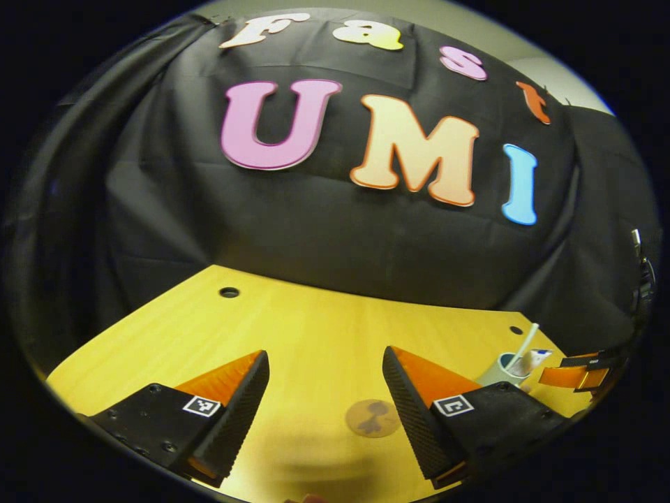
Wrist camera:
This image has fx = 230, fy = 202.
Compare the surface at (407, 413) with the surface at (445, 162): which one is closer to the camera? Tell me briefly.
The surface at (407, 413) is nearer the lens.
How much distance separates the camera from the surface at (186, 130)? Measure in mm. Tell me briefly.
It's about 421 millimetres away.
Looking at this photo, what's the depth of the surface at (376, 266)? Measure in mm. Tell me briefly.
Depth: 584 millimetres.
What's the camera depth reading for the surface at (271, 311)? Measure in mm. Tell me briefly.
452 millimetres or so.
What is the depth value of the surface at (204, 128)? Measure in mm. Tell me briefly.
The surface at (204, 128) sits about 429 millimetres away.
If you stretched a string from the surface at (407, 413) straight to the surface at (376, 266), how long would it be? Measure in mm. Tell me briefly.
Straight line: 513 millimetres.
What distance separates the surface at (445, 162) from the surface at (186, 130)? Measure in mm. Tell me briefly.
My estimate is 703 millimetres.
